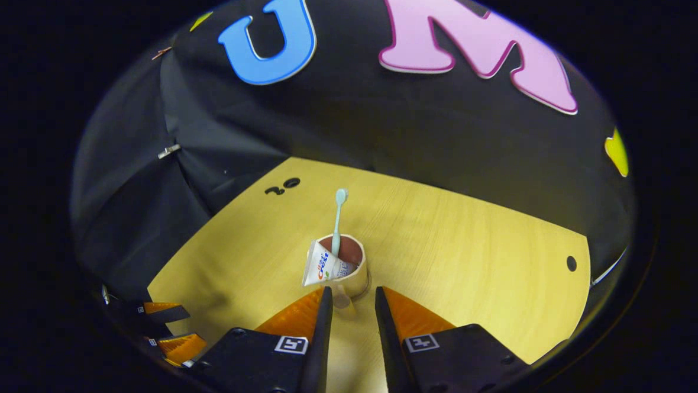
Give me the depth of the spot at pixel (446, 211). That's 39.7 centimetres.
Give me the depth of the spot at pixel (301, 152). That's 60.3 centimetres.
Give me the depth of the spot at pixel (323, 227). That's 40.7 centimetres.
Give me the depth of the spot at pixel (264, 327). That's 7.6 centimetres.
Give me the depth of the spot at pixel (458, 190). That's 42.2 centimetres.
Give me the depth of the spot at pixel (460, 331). That's 5.9 centimetres.
